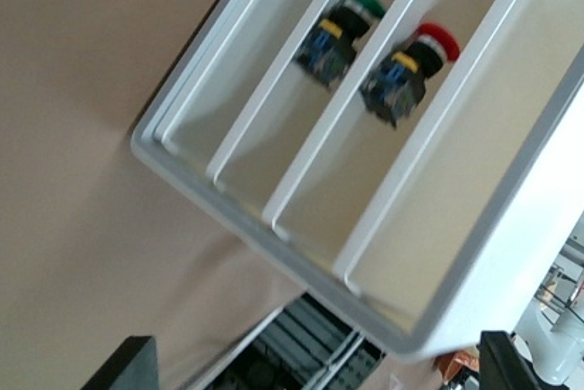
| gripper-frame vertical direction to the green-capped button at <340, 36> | up |
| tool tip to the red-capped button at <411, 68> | 25.3 cm |
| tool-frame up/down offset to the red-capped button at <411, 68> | up 9.1 cm |
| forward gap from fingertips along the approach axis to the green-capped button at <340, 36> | 25.6 cm |
